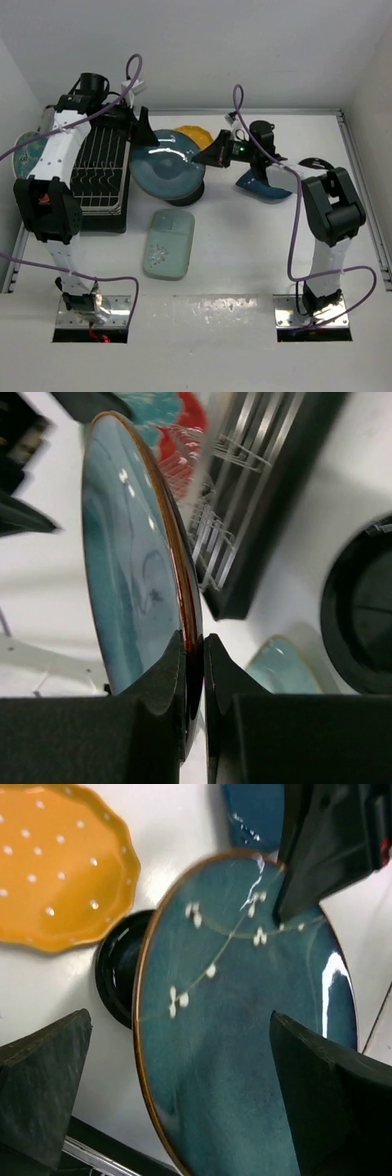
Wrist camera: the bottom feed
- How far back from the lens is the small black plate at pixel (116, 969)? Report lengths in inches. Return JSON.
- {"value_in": 14.1}
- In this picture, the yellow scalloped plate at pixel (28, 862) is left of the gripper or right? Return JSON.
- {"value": "left"}
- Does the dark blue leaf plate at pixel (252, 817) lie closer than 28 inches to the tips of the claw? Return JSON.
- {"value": true}
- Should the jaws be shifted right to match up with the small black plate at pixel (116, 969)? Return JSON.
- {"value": false}
